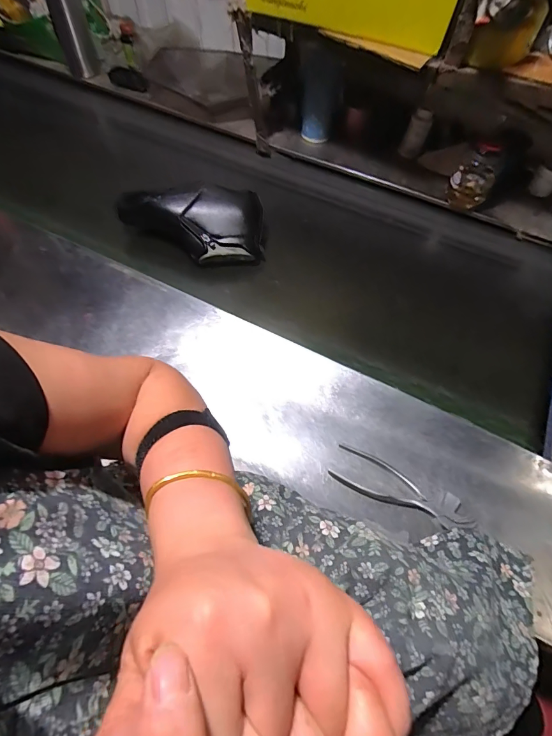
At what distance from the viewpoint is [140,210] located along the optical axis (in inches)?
29.11

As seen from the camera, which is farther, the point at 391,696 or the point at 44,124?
the point at 44,124

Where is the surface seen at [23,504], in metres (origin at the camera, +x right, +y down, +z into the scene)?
(-0.138, 0.074, 0.210)

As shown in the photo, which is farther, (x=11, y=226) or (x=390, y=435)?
(x=11, y=226)

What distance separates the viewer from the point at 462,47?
0.580 metres

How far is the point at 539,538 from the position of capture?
51.7 centimetres

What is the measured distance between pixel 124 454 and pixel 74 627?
4.93 inches

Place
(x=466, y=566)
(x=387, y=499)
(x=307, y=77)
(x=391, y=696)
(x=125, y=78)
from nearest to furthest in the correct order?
(x=391, y=696)
(x=466, y=566)
(x=387, y=499)
(x=307, y=77)
(x=125, y=78)

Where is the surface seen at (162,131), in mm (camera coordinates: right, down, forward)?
(-286, -596, 945)

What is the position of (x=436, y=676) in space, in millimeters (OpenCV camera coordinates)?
(141, 271, 352)

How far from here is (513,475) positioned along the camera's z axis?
0.545m

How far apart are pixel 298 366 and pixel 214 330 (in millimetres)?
152

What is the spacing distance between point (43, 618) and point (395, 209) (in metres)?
0.908

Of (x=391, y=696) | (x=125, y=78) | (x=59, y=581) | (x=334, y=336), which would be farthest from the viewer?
(x=125, y=78)

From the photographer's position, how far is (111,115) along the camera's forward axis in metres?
0.958

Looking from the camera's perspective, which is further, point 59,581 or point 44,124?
point 44,124

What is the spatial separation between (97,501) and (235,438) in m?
0.295

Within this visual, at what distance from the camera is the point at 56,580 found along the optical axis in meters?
0.203

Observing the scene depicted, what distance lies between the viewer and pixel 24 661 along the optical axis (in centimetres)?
19.3

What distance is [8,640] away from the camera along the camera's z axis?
0.182m

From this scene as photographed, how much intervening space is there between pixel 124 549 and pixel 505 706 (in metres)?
0.416

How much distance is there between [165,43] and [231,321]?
81.3 cm

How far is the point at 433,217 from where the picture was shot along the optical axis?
0.855 metres
